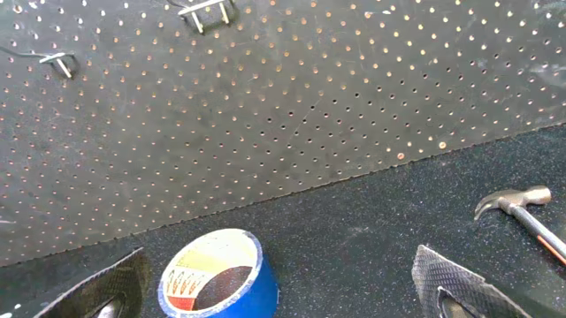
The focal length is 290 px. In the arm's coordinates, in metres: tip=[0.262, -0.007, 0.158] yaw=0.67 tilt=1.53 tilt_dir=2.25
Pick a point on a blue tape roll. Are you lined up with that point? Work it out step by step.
Blue tape roll: at (217, 278)
Spot straight below the gripper: below the picture
Gap right in the picture ≈ -0.112 m
Gap up in the picture ≈ 0.119 m
Picture right, in the arm's axes = (cos(yaw), sin(yaw)) = (cos(0.67), sin(0.67)) = (0.784, 0.621)
Picture up, in the arm's axes = (-sin(yaw), cos(yaw)) = (-0.621, 0.784)
Move = gap right × picture right + gap up × picture up = -0.112 × (0.784, 0.621) + 0.119 × (-0.621, 0.784) = (-0.162, 0.024) m
Target = tip + move = (0.262, -0.007) + (-0.162, 0.024) = (0.100, 0.017) m
Distance to move = √((-0.162)² + 0.024²) = 0.164 m
Lined up (within 0.02 m)? 0.164 ≥ 0.02, so no
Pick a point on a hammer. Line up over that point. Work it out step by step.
Hammer: at (522, 208)
Spot straight below the gripper: below the picture
Gap right in the picture ≈ 0.176 m
Gap up in the picture ≈ 0.127 m
Picture right, in the arm's axes = (cos(yaw), sin(yaw)) = (cos(0.67), sin(0.67)) = (0.784, 0.621)
Picture up, in the arm's axes = (-sin(yaw), cos(yaw)) = (-0.621, 0.784)
Move = gap right × picture right + gap up × picture up = 0.176 × (0.784, 0.621) + 0.127 × (-0.621, 0.784) = (0.059, 0.209) m
Target = tip + move = (0.262, -0.007) + (0.059, 0.209) = (0.321, 0.202) m
Distance to move = √(0.059² + 0.209²) = 0.217 m
Lined up before moving (within 0.02 m)? 0.217 ≥ 0.02, so no
